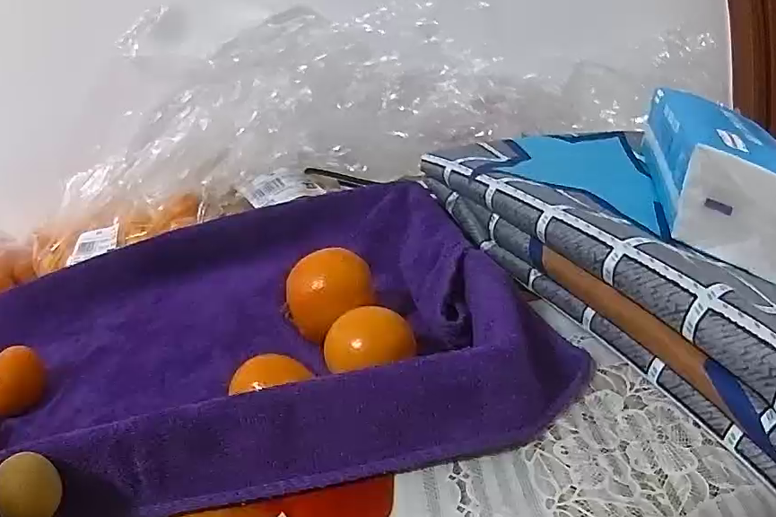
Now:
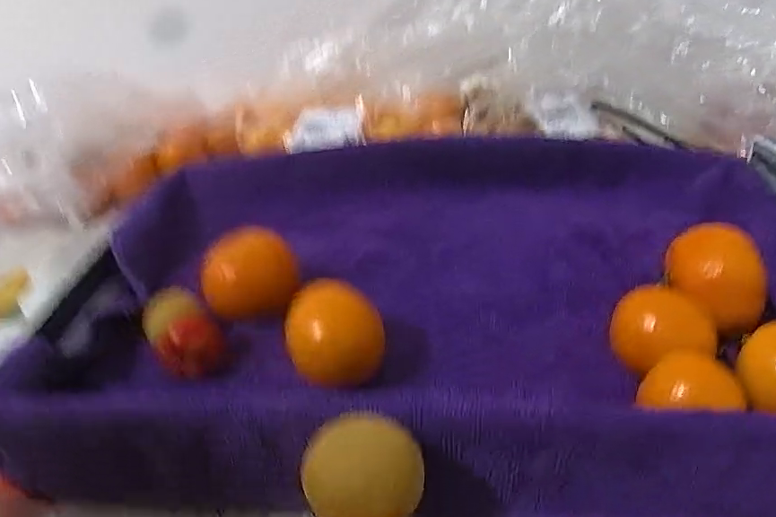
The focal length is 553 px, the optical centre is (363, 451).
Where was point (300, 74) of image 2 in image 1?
[78, 201]
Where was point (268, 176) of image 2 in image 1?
[41, 296]
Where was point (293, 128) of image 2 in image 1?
[73, 249]
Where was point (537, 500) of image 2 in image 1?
[146, 489]
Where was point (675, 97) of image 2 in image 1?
[383, 140]
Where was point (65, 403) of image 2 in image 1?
out of view
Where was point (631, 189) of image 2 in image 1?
[316, 237]
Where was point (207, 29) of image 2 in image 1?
[8, 170]
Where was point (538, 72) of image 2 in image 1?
[260, 153]
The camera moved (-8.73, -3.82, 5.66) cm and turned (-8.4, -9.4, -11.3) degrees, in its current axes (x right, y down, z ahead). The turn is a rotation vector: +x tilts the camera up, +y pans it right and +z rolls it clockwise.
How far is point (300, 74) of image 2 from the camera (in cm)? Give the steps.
Same point in image 1: (78, 201)
Lens distortion: too large to triangulate
Estimated depth ≈ 35.5 cm
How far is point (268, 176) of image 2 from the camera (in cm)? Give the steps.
Same point in image 1: (41, 296)
Lens distortion: too large to triangulate
Estimated depth ≈ 28.1 cm
